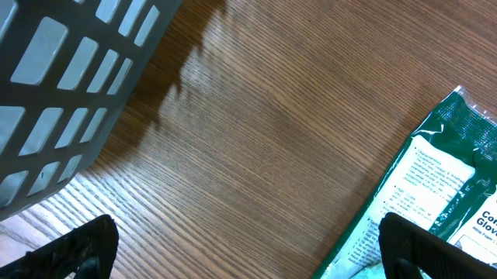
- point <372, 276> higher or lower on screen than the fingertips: lower
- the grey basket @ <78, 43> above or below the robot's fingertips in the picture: above
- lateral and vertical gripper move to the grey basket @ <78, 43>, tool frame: 0.084 m left / 0.061 m up
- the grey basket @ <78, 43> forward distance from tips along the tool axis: 0.062 m
